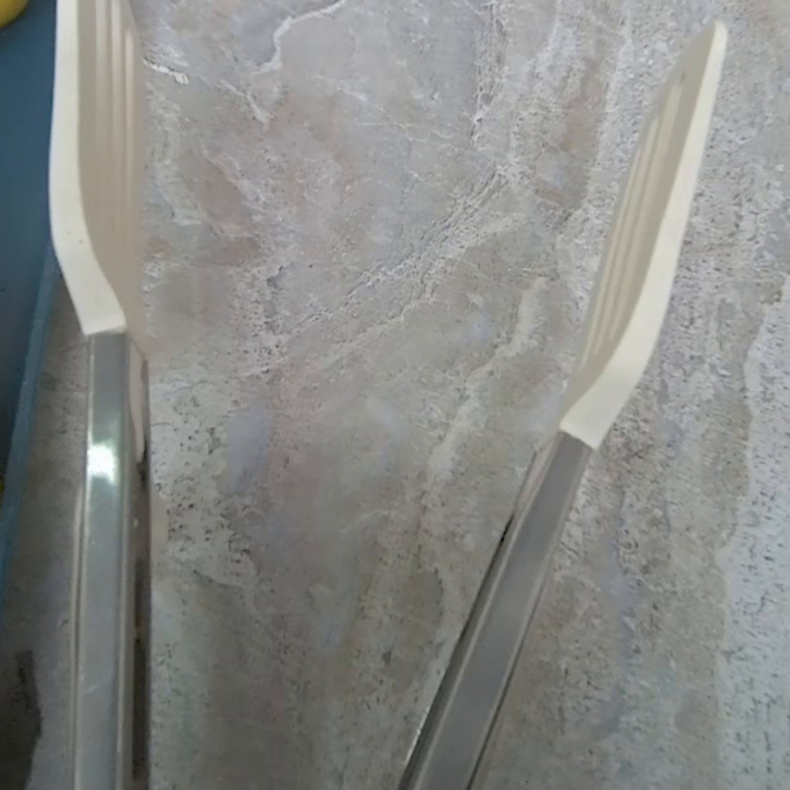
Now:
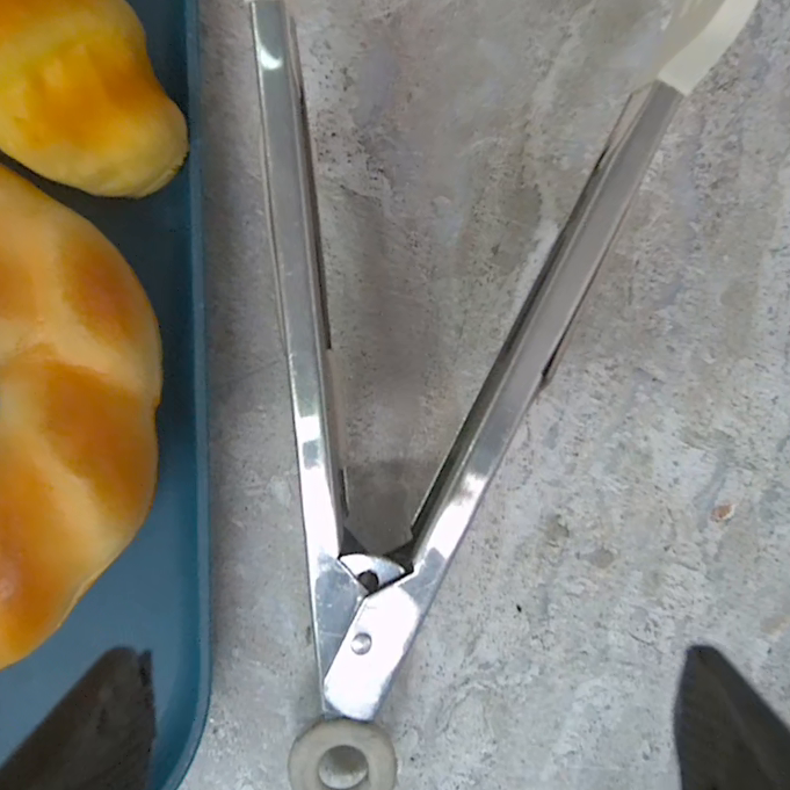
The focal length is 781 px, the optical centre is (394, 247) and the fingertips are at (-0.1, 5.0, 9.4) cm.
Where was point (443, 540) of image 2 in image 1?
out of view
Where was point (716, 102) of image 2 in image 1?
[632, 471]
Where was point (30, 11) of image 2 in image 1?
out of view
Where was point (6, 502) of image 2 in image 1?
out of view
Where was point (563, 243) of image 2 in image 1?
[465, 641]
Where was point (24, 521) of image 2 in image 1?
out of view
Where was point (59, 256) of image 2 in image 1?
out of view
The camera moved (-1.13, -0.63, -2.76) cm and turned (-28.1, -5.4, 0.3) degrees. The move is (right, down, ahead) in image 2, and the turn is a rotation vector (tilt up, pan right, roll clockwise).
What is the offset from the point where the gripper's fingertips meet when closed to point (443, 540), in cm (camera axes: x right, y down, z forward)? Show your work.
In image 1: out of view, so can't triangulate
Estimated depth ≈ 17.7 cm
Right of the camera ≈ 1.1 cm
Down from the camera ≈ 6.2 cm
Offset = (right, down, depth) - fingertips = (1.1, 6.2, 17.7) - (-0.1, 5.0, 9.4) = (1.2, 1.2, 8.3) cm
Between the fingers? no
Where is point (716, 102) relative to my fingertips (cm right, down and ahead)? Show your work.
In image 1: (632, 471)
Lens distortion: small, but non-square pixels can throw off triangulation
Estimated depth ≈ 21.2 cm
Right of the camera ≈ 8.8 cm
Down from the camera ≈ -3.7 cm
Offset = (right, down, depth) - fingertips = (8.8, -3.7, 21.2) - (-0.1, 5.0, 9.4) = (8.9, -8.7, 11.8) cm
Between the fingers? no
